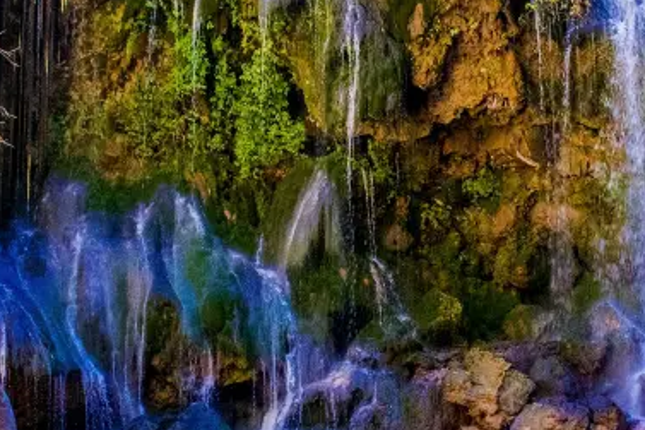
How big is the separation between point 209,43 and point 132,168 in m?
2.06

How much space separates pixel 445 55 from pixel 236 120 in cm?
305

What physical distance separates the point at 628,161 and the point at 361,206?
3617 mm

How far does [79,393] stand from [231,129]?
423cm

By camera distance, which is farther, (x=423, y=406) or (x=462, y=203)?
(x=462, y=203)

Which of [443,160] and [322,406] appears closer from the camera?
[322,406]

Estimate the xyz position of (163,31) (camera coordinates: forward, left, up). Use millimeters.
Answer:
(13997, 2262, 2629)

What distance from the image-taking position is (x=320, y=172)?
13.1m

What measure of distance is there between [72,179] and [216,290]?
2909mm

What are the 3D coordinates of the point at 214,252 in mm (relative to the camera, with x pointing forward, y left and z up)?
(12930, 1379, -468)

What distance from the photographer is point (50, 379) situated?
11.1 metres

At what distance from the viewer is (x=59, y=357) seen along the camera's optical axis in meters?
11.4

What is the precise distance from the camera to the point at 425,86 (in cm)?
1317

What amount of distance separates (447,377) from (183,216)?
4.22 m

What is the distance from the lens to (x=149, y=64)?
13995 millimetres

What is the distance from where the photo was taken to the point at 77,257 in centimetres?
1270

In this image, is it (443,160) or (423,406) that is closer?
(423,406)

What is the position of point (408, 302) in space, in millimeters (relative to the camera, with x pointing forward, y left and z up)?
(12750, -1123, -1117)

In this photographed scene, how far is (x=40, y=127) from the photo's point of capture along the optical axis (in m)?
13.8

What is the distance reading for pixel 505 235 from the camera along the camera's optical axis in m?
13.3

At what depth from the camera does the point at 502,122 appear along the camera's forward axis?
1315 centimetres
